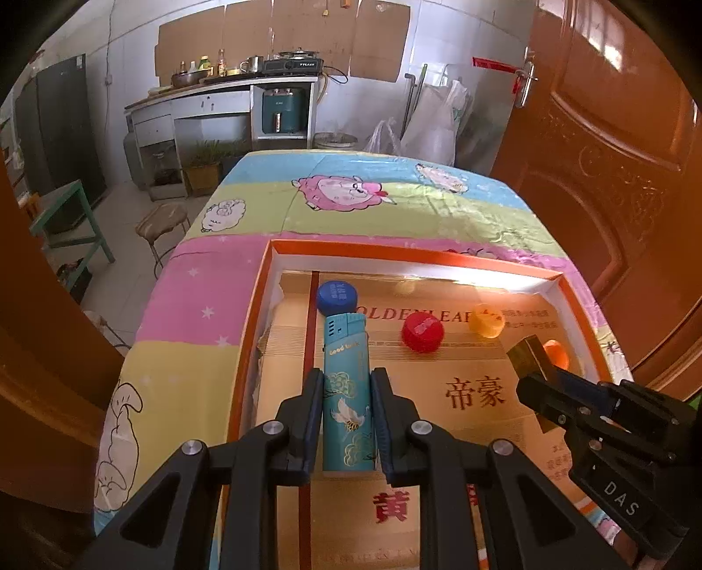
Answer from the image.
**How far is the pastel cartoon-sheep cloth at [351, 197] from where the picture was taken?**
About 13 in from the camera.

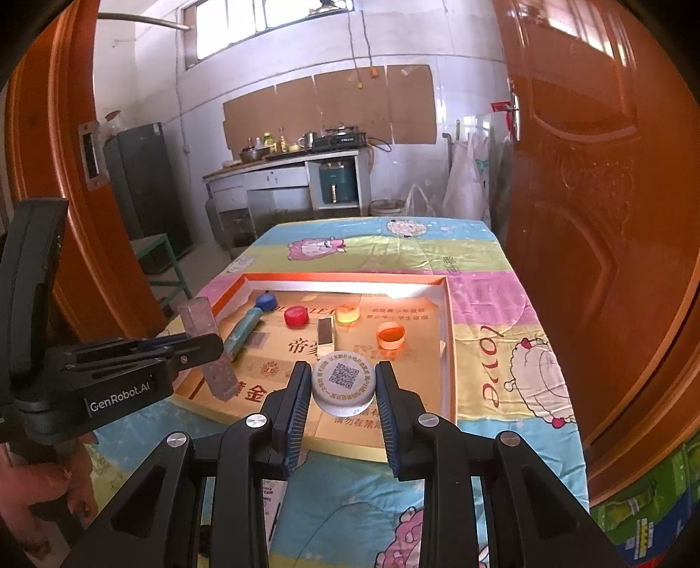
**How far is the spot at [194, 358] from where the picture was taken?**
About 6 in from the camera.

